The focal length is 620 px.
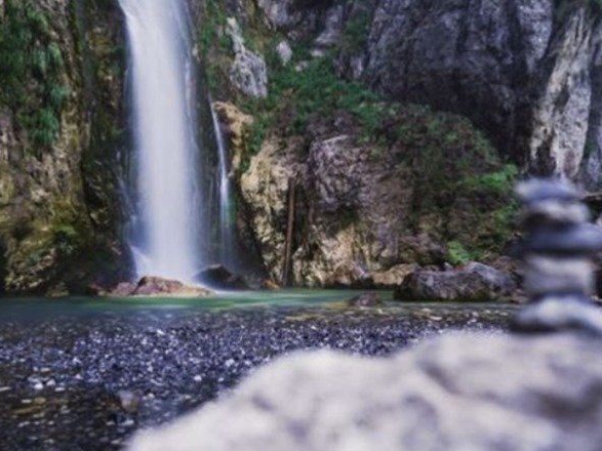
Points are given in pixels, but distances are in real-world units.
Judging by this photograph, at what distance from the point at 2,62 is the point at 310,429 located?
1353 centimetres

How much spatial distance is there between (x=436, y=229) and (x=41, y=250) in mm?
10673

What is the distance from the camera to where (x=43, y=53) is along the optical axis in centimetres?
1321

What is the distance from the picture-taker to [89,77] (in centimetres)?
1520

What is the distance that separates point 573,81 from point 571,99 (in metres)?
0.67

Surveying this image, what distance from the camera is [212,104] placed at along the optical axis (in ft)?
63.8

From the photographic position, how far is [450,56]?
21334mm

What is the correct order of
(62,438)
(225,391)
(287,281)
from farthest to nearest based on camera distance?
(287,281) → (225,391) → (62,438)

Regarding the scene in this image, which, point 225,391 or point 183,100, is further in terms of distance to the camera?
point 183,100

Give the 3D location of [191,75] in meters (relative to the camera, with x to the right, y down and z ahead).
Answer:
(-3.39, -4.64, 18.90)

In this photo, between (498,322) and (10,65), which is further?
(10,65)

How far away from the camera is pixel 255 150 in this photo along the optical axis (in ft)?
64.0

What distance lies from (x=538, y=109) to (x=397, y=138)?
5007mm

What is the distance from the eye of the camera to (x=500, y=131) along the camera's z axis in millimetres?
20936

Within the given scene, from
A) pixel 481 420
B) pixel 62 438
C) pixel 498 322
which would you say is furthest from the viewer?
pixel 498 322

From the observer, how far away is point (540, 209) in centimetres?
117

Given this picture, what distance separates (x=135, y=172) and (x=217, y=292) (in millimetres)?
4666

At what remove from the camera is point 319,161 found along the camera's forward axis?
18.8 m

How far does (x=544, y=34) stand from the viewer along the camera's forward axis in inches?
829

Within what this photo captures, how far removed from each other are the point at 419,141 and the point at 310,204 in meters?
3.96

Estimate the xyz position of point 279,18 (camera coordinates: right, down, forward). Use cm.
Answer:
(-88, -835, 2491)

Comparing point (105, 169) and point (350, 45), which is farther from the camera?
point (350, 45)

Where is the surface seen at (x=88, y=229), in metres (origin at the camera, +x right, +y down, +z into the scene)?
(-4.83, 0.08, 13.78)
